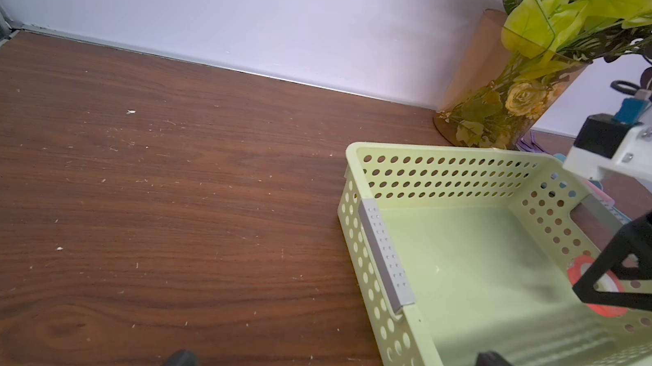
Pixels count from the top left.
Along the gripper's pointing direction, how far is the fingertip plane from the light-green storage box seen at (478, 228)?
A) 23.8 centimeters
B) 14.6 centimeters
A)
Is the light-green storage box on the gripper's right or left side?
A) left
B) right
B)
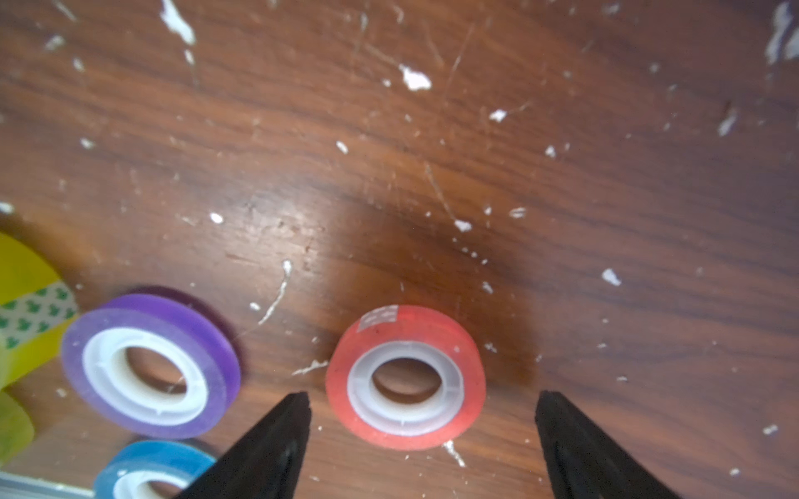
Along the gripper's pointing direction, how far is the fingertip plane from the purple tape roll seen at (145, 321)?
0.8 centimeters.
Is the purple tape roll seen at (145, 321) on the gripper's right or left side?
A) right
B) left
B)
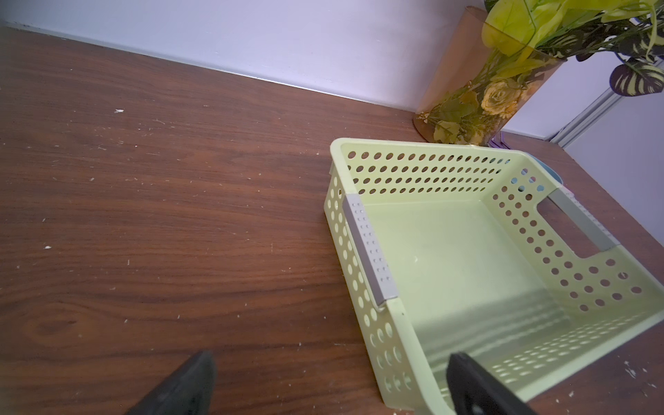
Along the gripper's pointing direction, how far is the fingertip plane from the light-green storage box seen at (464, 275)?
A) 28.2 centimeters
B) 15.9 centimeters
B)
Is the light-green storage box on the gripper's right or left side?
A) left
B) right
B)
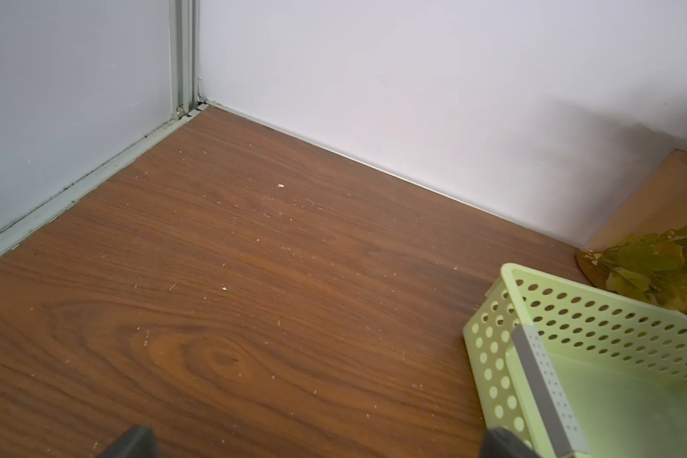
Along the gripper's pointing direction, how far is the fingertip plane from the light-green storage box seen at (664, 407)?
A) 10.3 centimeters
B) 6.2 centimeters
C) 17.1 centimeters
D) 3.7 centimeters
C)
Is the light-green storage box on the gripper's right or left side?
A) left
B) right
B)
